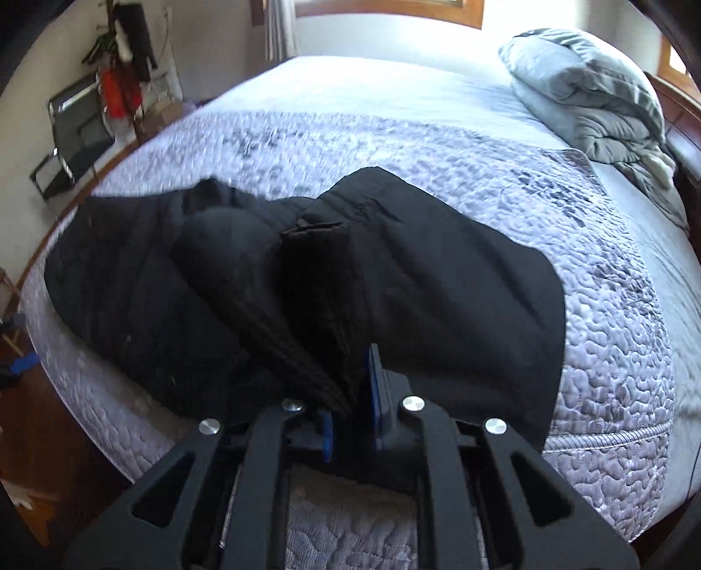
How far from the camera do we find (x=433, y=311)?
18.7 cm

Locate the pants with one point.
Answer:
(319,289)

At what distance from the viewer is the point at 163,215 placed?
0.270m

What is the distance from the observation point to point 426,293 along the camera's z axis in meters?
0.193

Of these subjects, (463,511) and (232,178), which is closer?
(463,511)

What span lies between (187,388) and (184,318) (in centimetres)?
6.6

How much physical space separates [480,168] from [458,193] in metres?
0.108

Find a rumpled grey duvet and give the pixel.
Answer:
(591, 96)

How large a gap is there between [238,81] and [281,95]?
155.2 cm

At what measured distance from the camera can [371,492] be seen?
0.501ft

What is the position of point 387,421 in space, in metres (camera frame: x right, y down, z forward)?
(0.009, 0.037, 0.075)

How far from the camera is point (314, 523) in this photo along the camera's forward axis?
143mm

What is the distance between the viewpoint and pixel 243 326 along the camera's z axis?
0.095m

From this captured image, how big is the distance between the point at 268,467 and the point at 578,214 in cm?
51.2

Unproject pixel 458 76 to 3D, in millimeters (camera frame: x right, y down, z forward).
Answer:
(438, -946, 804)

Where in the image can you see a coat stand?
[118,65]

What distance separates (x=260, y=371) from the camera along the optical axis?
0.190 metres

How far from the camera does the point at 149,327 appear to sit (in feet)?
0.684

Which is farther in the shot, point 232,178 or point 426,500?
point 232,178

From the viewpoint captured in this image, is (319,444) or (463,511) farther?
(319,444)
